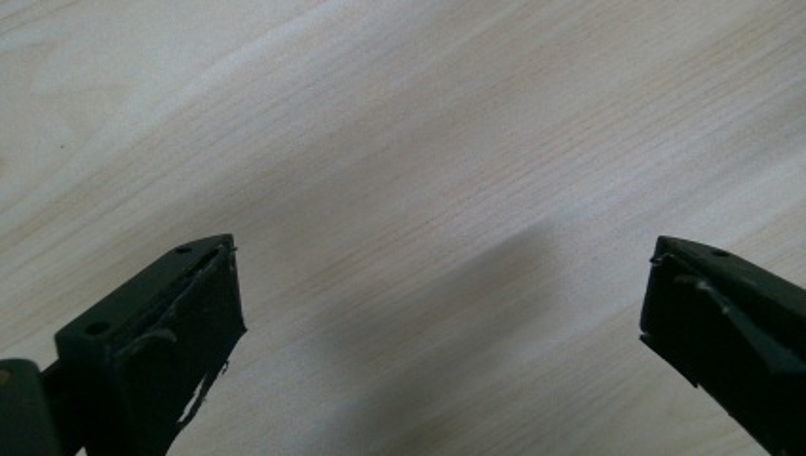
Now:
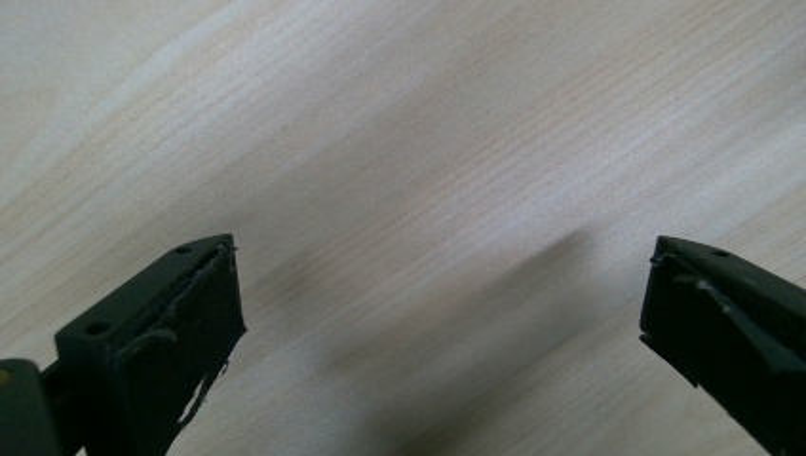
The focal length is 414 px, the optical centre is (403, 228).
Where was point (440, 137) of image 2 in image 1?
[468, 154]
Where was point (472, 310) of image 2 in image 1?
[486, 309]
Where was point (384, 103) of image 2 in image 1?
[421, 120]
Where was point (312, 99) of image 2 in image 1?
[357, 112]
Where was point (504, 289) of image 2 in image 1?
[516, 292]
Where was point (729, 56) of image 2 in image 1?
[722, 100]
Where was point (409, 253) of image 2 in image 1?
[434, 255]
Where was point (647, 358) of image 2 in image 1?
[638, 359]
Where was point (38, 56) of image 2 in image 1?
[114, 56]
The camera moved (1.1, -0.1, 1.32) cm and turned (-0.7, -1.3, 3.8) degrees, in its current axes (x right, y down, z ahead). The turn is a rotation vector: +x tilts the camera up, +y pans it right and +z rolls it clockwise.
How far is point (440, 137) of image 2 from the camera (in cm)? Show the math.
Match in image 1: (468, 154)
Lens distortion: small
Without the rotation = (468, 154) rotated by (0.7, 1.3, -3.8) degrees = (473, 144)
Parallax in x = 473 - 440 = 33 px
Pixels from centre = 473 - 403 = 70 px
Depth = (focal length * move right - pixels from centre * move ahead) / parallax = (414 * 1.1 - 70 * 1.32) / 33 = (455.4 - 92.4) / 33 = 363 / 33 = 11.0 cm
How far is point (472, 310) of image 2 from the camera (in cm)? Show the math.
Match in image 1: (486, 309)
Lens distortion: small
Without the rotation = (486, 309) rotated by (0.7, 1.3, -3.8) degrees = (501, 298)
Parallax in x = 501 - 472 = 29 px
Pixels from centre = 501 - 403 = 98 px
Depth = (focal length * move right - pixels from centre * move ahead) / parallax = (414 * 1.1 - 98 * 1.32) / 29 = (455.4 - 129.36) / 29 = 326.04 / 29 = 11.2 cm
